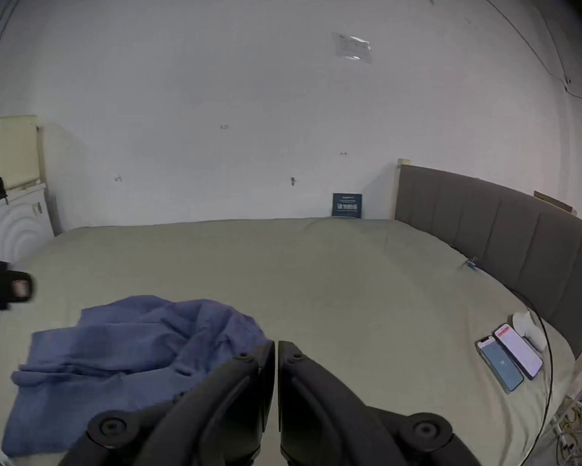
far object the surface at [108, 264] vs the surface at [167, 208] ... the surface at [167, 208]
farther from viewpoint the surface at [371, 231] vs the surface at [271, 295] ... the surface at [371, 231]
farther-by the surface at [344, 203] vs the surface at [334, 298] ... 693 mm
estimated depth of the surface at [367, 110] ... 998 mm
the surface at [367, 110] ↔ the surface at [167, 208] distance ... 1184 mm
